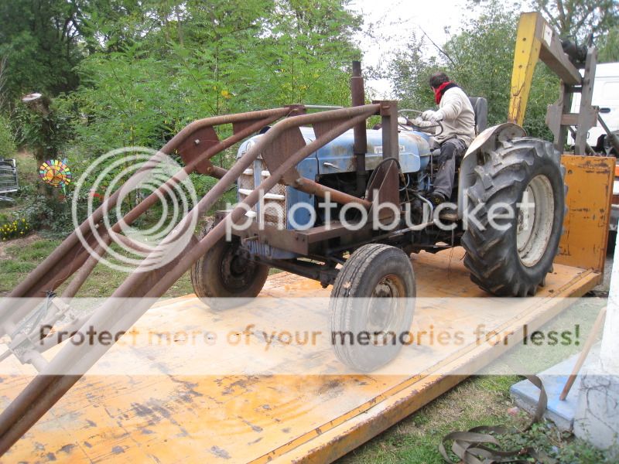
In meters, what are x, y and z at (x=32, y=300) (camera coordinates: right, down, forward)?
(-1.46, 0.36, 2.69)

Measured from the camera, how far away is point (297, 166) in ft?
11.1

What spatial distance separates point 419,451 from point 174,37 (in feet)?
31.3

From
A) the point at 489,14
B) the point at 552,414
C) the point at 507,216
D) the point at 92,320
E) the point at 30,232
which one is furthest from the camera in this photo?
the point at 489,14

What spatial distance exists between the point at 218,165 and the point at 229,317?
11.8 ft

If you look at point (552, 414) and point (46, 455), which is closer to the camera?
point (46, 455)

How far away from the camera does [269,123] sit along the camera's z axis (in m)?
3.46

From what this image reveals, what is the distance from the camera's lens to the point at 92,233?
2869 mm

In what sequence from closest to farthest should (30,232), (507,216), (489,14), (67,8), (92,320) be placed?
(92,320) → (507,216) → (30,232) → (489,14) → (67,8)

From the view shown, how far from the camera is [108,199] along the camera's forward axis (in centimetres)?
297

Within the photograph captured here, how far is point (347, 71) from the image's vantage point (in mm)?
9055

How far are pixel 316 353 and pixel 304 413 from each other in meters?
0.71

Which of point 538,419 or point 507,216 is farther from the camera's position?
point 507,216

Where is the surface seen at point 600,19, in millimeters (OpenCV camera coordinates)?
(11945, -8709, 20859)

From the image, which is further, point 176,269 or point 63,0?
point 63,0

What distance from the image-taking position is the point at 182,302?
13.6 feet

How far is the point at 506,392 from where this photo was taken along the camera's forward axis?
319 cm

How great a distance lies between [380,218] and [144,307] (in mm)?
1886

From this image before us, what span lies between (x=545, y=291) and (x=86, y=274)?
356 cm

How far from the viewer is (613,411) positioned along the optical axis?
2.37m

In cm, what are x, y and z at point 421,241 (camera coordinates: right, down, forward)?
(96, 8, 436)

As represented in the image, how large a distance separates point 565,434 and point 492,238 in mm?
1485

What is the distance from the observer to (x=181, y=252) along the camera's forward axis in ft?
7.70
